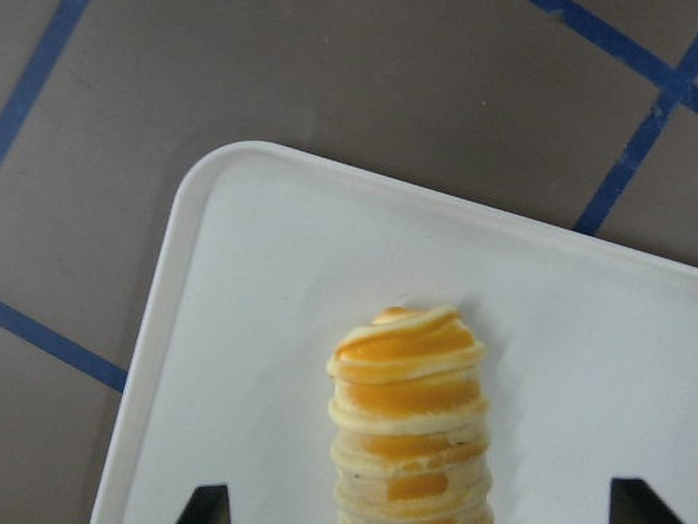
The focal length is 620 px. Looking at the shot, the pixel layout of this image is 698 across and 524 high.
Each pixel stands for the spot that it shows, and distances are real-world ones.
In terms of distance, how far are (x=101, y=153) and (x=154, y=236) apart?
0.135 feet

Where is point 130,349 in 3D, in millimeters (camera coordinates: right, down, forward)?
(-97, 39, 279)

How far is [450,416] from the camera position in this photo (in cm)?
24.4

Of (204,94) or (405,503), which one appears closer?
(405,503)

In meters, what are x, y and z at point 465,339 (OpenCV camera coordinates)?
(0.048, 0.032, 0.253)

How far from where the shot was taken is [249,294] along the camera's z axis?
0.274 m

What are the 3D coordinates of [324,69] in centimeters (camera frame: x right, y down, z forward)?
(-1.0, -8.1, 26.4)

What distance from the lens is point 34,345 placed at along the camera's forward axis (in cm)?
27.9

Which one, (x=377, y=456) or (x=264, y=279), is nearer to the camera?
(x=377, y=456)

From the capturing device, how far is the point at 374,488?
24.5cm

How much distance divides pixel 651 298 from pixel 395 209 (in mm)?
121

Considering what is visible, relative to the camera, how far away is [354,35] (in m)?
0.263

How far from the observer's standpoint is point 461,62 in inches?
10.38

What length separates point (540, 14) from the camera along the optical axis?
26.1 centimetres

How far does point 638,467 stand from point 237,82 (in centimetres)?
24.9

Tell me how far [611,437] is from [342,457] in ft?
0.414

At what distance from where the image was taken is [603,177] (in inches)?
10.58

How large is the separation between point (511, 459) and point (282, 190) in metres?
0.159

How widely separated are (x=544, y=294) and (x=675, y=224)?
2.58 inches

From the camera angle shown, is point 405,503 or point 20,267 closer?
point 405,503

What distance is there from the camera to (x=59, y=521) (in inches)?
11.34
